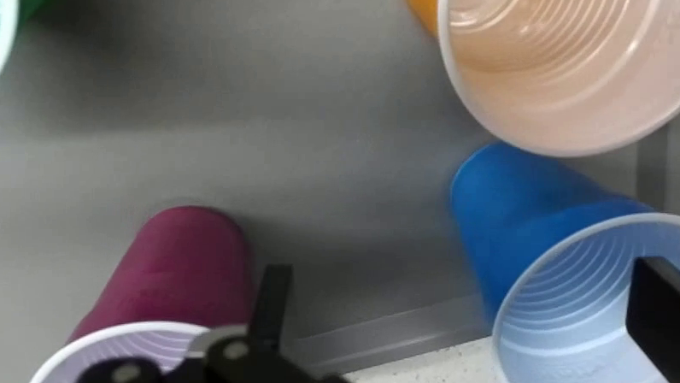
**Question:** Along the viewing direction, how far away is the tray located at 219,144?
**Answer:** Roughly 30.3 cm.

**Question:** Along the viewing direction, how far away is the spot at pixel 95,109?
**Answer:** Roughly 28.8 cm.

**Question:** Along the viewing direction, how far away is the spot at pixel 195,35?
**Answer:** Roughly 28.0 cm.

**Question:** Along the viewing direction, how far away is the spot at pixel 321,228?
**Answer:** Roughly 32.9 cm.

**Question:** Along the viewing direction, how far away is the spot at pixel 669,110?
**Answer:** Roughly 19.1 cm.

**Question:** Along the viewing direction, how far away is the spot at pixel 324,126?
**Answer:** Roughly 30.6 cm.

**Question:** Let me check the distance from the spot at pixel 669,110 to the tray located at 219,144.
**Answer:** Roughly 19.4 cm.

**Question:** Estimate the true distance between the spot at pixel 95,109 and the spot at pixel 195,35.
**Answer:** Roughly 5.8 cm.

